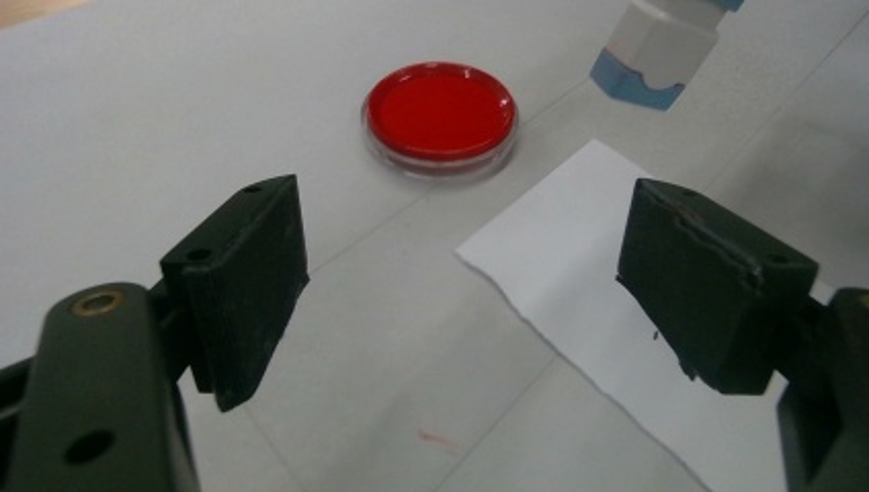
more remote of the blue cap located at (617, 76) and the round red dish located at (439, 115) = round red dish
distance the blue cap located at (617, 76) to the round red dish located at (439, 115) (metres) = 0.111
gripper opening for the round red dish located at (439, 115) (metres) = 0.076
